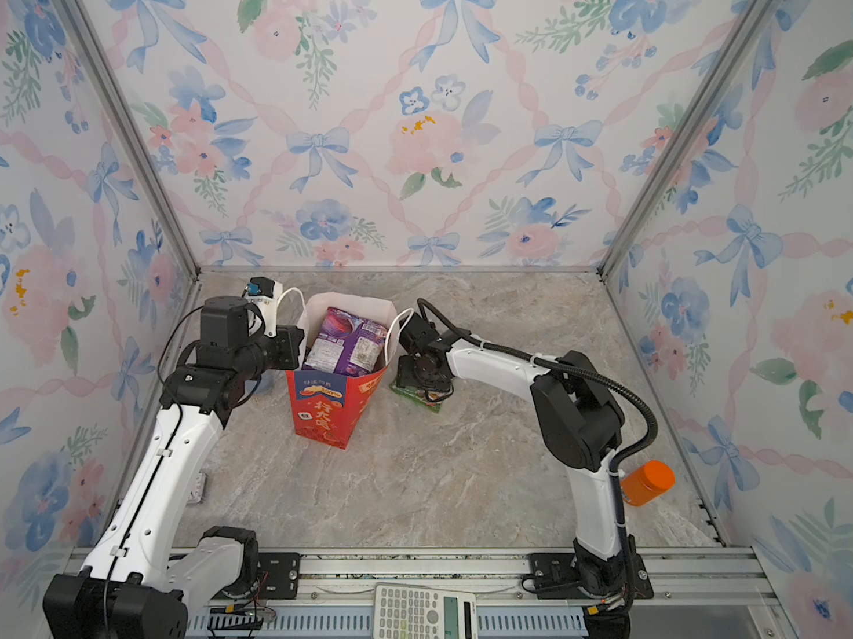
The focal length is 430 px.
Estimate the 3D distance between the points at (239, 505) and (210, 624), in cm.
18.8
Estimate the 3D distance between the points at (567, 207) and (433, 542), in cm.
85.9
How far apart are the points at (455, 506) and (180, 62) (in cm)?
101.8
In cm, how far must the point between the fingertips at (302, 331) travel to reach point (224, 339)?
22.5
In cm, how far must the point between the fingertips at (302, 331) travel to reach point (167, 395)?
29.3
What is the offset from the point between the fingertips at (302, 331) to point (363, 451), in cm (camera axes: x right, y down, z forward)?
10.5, 25.4, 13.0
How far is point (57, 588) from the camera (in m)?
0.378
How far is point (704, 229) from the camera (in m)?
0.920
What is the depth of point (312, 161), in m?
1.022
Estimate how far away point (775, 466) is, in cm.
73.0
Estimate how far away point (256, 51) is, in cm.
83.4
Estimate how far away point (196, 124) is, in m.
0.940
